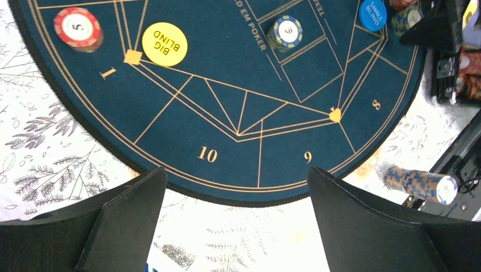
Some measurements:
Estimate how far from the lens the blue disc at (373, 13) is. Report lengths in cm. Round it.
37
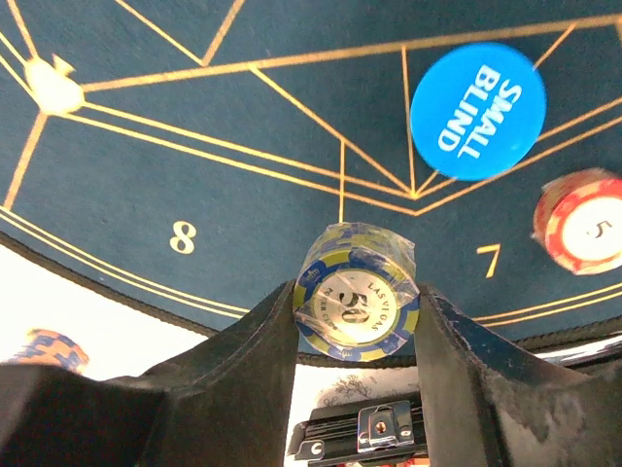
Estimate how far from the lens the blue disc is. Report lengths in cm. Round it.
16
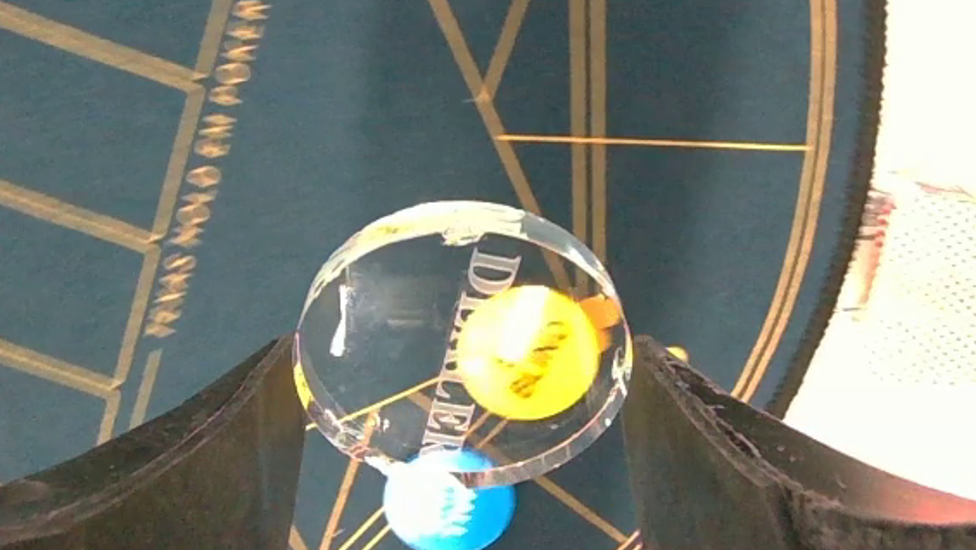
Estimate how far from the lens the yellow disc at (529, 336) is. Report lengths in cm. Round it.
13
